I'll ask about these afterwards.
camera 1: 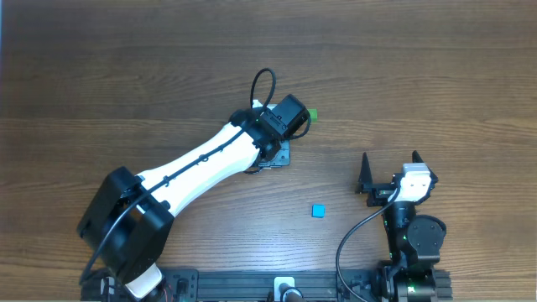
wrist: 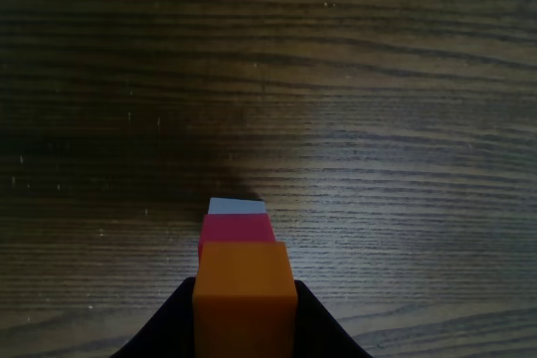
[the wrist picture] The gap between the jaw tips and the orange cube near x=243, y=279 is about 1.8 cm.
